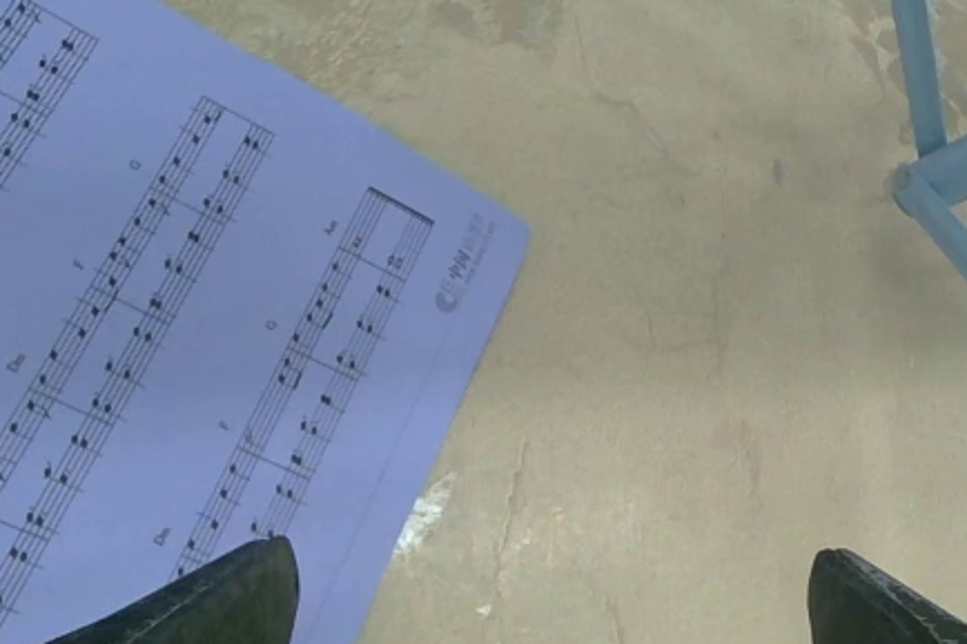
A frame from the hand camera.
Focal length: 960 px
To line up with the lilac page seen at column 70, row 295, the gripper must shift left.
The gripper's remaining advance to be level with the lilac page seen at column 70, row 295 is 4.3 inches.
